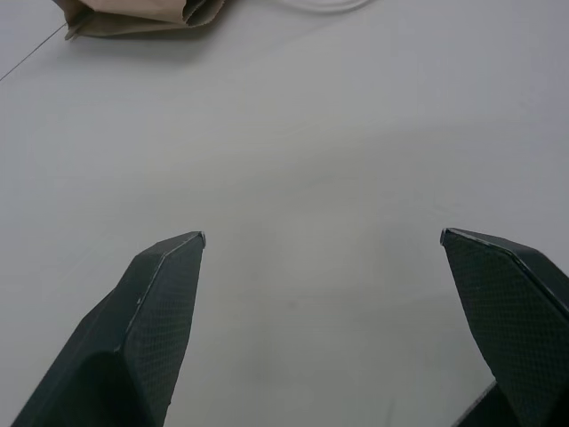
depth to the surface at x=188, y=334: 0.084 m.
the surface at x=343, y=23 z distance from camera: 0.201 m.
distance from camera to the surface at x=157, y=385: 0.065 m.
